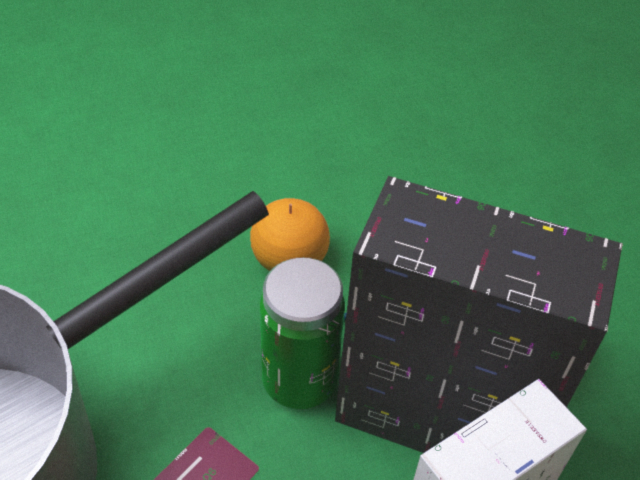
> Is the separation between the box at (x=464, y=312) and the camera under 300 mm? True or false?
false
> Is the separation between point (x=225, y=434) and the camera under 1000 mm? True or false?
true
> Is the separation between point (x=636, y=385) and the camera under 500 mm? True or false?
false
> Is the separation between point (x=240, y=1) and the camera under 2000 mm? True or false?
true
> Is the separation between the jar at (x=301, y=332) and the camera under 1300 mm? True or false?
true
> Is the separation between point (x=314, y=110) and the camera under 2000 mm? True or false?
true
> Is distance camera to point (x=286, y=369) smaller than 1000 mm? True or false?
true
